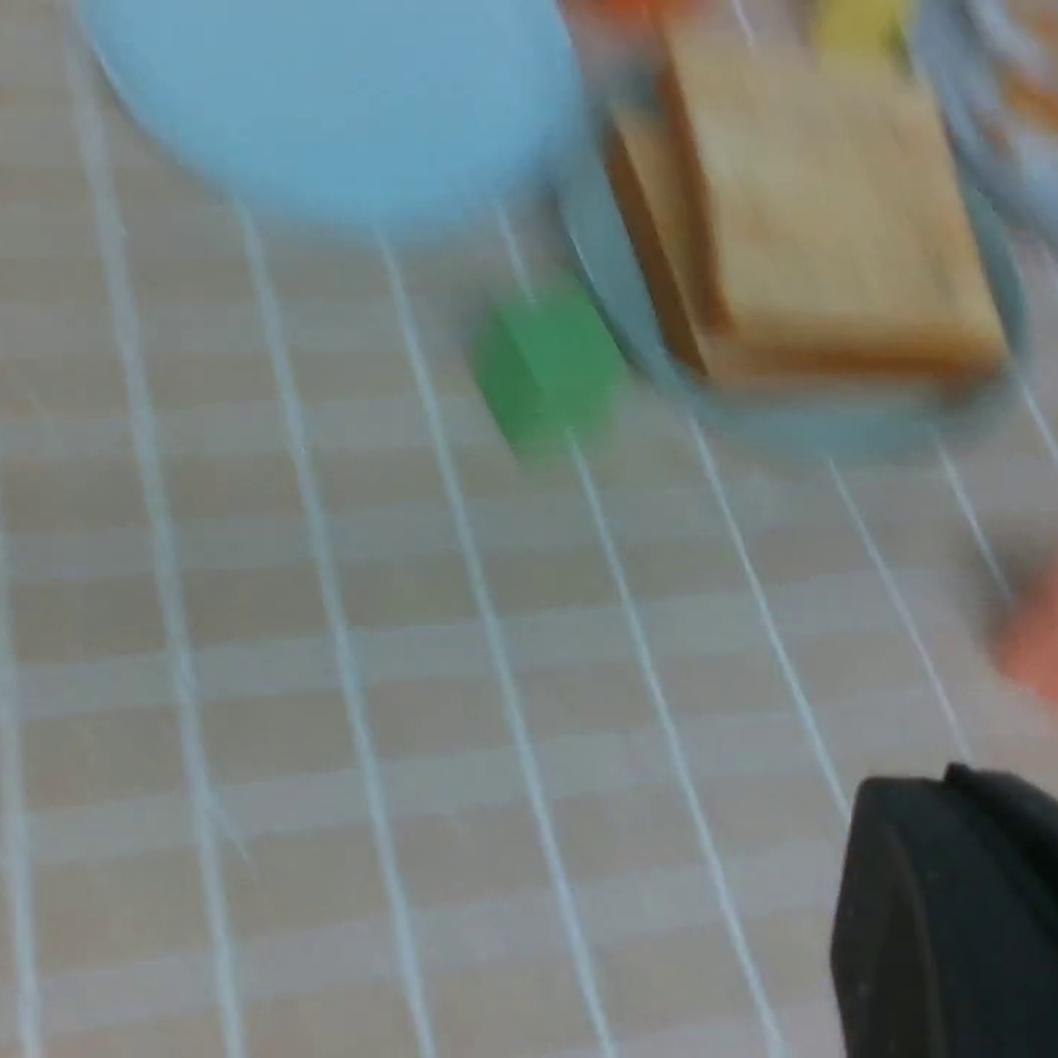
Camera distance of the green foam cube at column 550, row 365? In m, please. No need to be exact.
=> It's about 0.43 m away.
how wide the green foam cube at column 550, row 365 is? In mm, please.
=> I'd estimate 48 mm.
